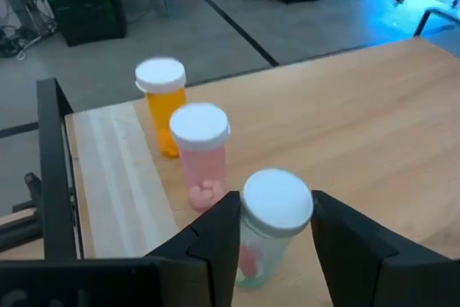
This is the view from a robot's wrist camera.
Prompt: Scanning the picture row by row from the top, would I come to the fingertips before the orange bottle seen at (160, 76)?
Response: No.

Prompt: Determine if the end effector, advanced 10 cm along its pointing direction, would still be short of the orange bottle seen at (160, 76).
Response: No.

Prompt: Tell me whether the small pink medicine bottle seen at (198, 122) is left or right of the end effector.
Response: left

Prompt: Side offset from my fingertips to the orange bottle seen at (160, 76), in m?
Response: Roughly 0.060 m to the left.

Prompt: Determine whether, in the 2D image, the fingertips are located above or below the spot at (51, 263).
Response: In the 2D image, the fingertips are above the spot at (51, 263).

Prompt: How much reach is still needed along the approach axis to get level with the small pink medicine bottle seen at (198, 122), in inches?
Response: It's 1.1 in.

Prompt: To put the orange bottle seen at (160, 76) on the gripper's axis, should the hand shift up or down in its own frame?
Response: To aim directly at the orange bottle seen at (160, 76), the end effector must shift, in its own frame, up.

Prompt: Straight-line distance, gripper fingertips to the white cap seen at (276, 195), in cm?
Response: Around 0.8 cm, I'd say.

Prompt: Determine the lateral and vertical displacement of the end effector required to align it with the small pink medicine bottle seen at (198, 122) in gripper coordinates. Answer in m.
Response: Go 0.034 m to the left and 0.027 m up.

